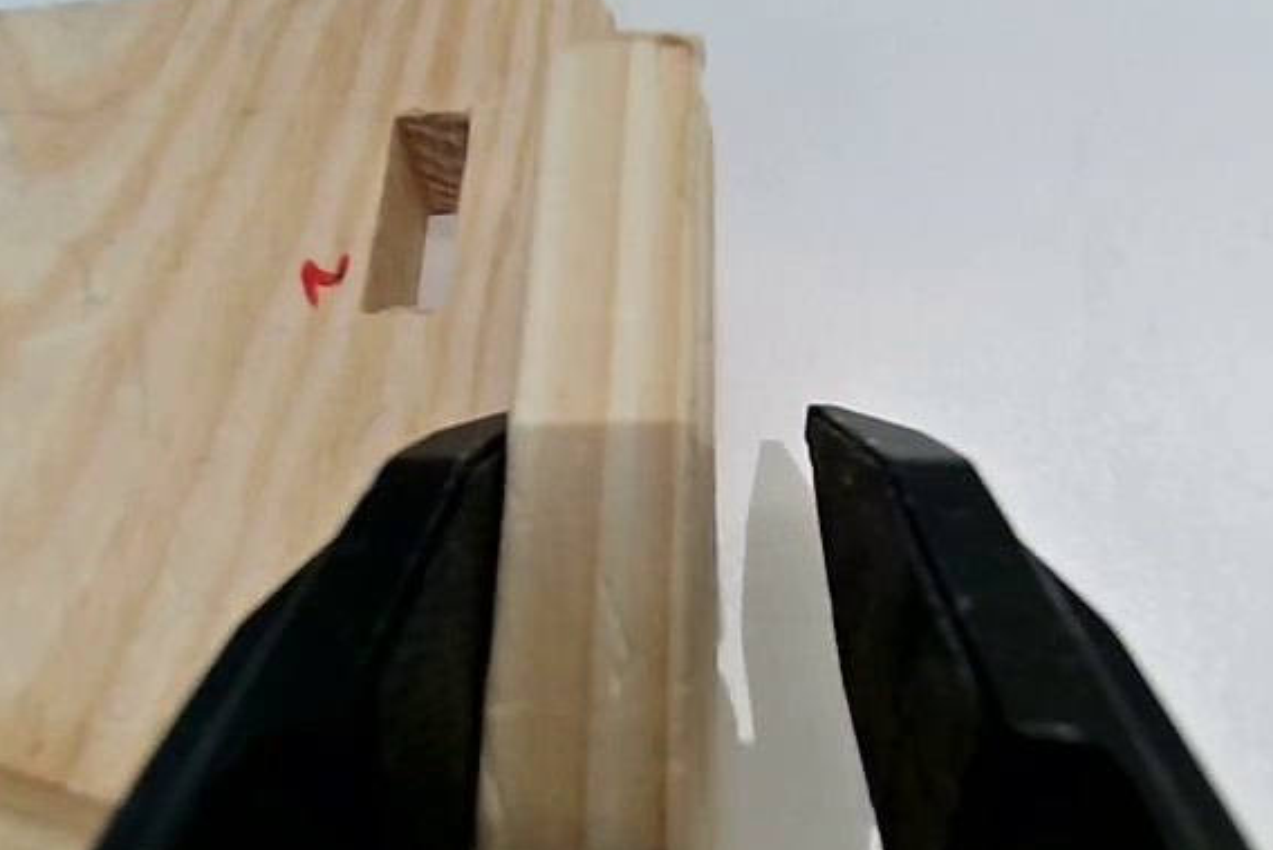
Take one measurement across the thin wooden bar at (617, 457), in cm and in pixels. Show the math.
Physical size ≈ 2.4 cm
Edge pixels: (509, 454), (711, 461)
Size in pixels = √((711 - 509)² + (461 - 454)²) = 202 px
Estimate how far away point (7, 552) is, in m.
0.10
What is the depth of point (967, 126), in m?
0.14
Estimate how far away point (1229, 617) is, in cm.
10.3
